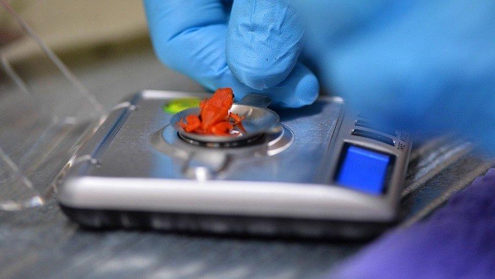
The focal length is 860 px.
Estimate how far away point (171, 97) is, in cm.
30.8
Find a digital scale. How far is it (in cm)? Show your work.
Pixel: (240, 174)
Opposite edges: (65, 174), (402, 174)
Span in the image = 402 - 65 = 337 px
Actual span ~ 9.2 cm
Distance from the camera = focal length * actual span / span in the image = 860 * 9.2 / 337 = 23.5 cm
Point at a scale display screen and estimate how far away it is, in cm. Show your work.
Pixel: (363, 169)
Opposite edges: (339, 164), (388, 175)
Span in the image = sqrt((388 - 339)**2 + (175 - 164)**2) = 50 px
Actual span ~ 1.4 cm
Distance from the camera = focal length * actual span / span in the image = 860 * 1.4 / 50 = 24.1 cm
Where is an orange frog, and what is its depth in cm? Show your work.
Pixel: (214, 116)
Opposite edges: (184, 129), (233, 102)
Span in the image = sqrt((233 - 184)**2 + (129 - 102)**2) = 56 px
Actual span ~ 1.7 cm
Distance from the camera = focal length * actual span / span in the image = 860 * 1.7 / 56 = 26.1 cm
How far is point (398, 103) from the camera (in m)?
0.266
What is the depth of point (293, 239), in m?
0.236
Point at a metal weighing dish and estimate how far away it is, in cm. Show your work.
Pixel: (250, 122)
Opposite edges: (176, 129), (278, 115)
Span in the image = sqrt((278 - 176)**2 + (129 - 115)**2) = 103 px
Actual span ~ 3.2 cm
Distance from the camera = focal length * actual span / span in the image = 860 * 3.2 / 103 = 26.7 cm
